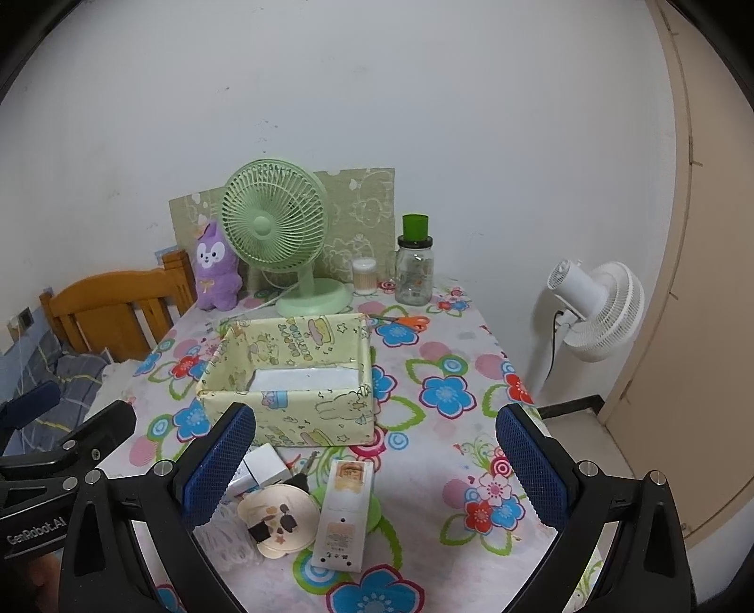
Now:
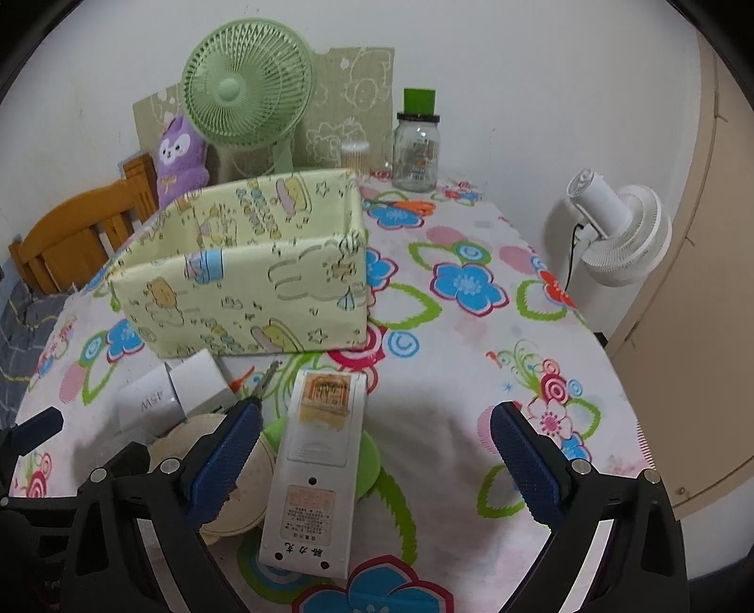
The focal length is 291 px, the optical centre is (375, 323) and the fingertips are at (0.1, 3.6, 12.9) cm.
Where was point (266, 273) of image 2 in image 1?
[314, 406]
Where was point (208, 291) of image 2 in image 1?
[276, 412]
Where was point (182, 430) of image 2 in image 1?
[261, 493]
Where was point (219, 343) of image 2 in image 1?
[277, 440]
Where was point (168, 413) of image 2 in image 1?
[244, 483]
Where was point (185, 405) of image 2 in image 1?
[258, 479]
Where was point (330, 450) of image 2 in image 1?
[352, 503]
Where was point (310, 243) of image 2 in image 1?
[340, 392]
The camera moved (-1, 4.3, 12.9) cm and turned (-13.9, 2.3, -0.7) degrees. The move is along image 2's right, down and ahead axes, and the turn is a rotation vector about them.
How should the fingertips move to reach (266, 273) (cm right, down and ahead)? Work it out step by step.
Match in image 1: (314, 406)
Lens distortion: too large to triangulate
Depth by eye ~ 15.9 cm
Right of the camera ~ -6.3 cm
Down from the camera ~ -2.9 cm
From the fingertips = (right, down, depth) - fingertips = (-6.3, -2.9, 15.9) - (0.1, 3.6, 12.9) = (-6.4, -6.5, 3.0) cm
Would the fingertips close on that exact spot? no
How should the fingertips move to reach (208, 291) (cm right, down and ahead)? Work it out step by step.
Match in image 1: (276, 412)
Lens distortion: too large to triangulate
Depth by eye ~ 16.2 cm
Right of the camera ~ -10.6 cm
Down from the camera ~ -2.0 cm
From the fingertips = (right, down, depth) - fingertips = (-10.6, -2.0, 16.2) - (0.1, 3.6, 12.9) = (-10.7, -5.6, 3.3) cm
Would the fingertips close on that exact spot? no
